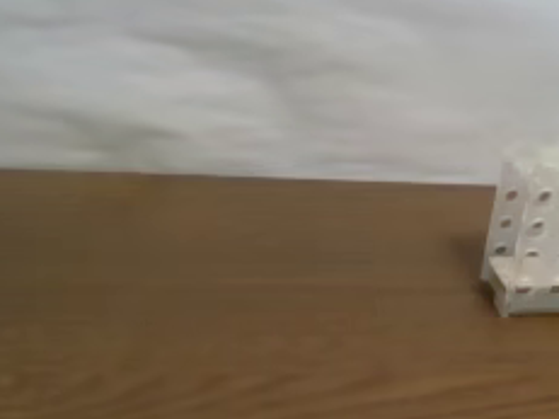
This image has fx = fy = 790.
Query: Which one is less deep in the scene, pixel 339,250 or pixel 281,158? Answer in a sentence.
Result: It looks like pixel 339,250 is nearer.
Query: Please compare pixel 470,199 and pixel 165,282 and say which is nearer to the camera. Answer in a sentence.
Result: Pixel 165,282 is nearer.
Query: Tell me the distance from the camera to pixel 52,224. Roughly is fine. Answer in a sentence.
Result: That's 55 centimeters.
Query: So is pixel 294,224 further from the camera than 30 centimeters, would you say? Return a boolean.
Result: True
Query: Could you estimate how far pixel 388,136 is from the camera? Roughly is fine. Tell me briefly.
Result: 63 centimeters from the camera.
